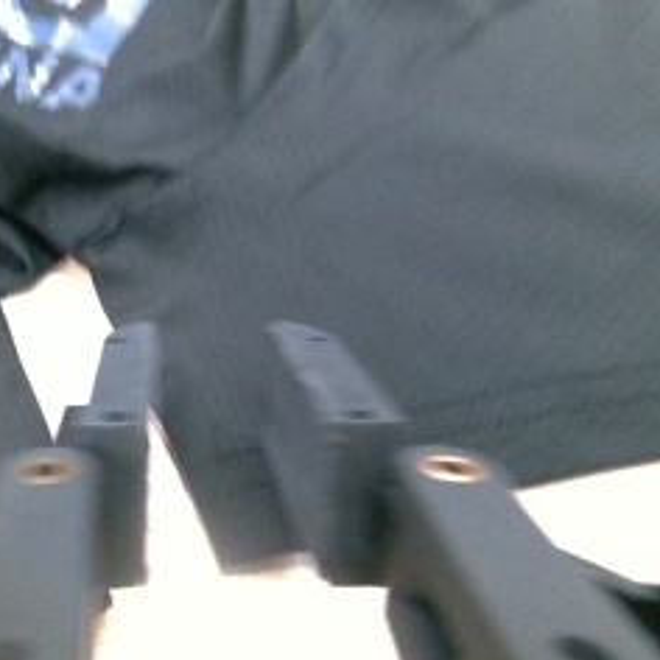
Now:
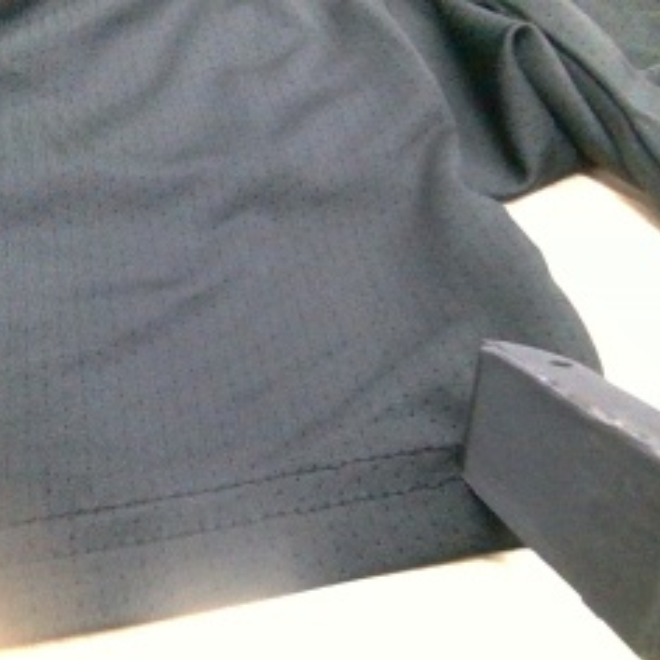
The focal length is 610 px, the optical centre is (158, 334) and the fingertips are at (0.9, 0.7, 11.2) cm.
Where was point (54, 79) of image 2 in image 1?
out of view
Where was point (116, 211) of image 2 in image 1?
out of view
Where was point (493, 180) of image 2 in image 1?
[4, 275]
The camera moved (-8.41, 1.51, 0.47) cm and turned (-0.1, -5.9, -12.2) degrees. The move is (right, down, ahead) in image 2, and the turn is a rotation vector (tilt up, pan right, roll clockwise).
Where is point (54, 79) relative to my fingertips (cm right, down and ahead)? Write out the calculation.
In image 1: out of view, so can't triangulate
Depth by eye: about 13.5 cm
Right of the camera = (x - centre x) * depth / focal length = (54 - 158) * 13.5 / 610 = -2.3 cm
Down from the camera = (y - centre y) * depth / focal length = (79 - 334) * 13.5 / 610 = -5.6 cm
Offset = (right, down, depth) - fingertips = (-2.3, -5.6, 13.5) - (0.9, 0.7, 11.2) = (-3.2, -6.3, 2.3) cm
Between the fingers? no
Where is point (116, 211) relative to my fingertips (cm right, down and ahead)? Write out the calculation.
In image 1: out of view, so can't triangulate
Depth by eye: about 12.2 cm
Right of the camera = (x - centre x) * depth / focal length = (116 - 158) * 12.2 / 610 = -0.8 cm
Down from the camera = (y - centre y) * depth / focal length = (211 - 334) * 12.2 / 610 = -2.5 cm
Offset = (right, down, depth) - fingertips = (-0.8, -2.5, 12.2) - (0.9, 0.7, 11.2) = (-1.7, -3.2, 1.0) cm
Between the fingers? no
